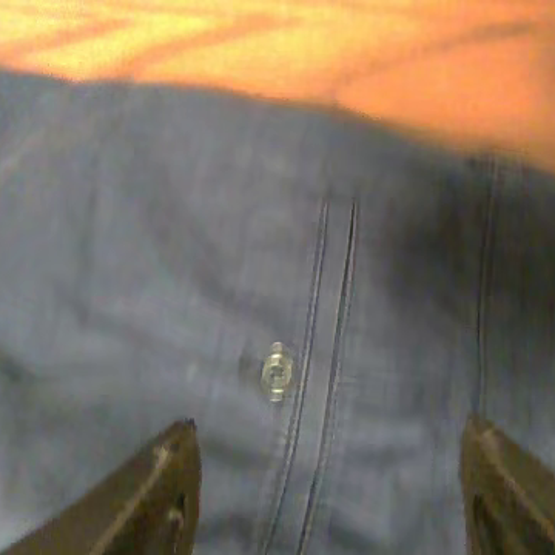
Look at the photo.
(1) Test item: indicate whether the small button is located left or right of the gripper.
Solution: left
(2) Ignoring left-right and up-down, how far ahead of the fingers along the approach axis is the small button? [centimeters]
Solution: 10.8 cm
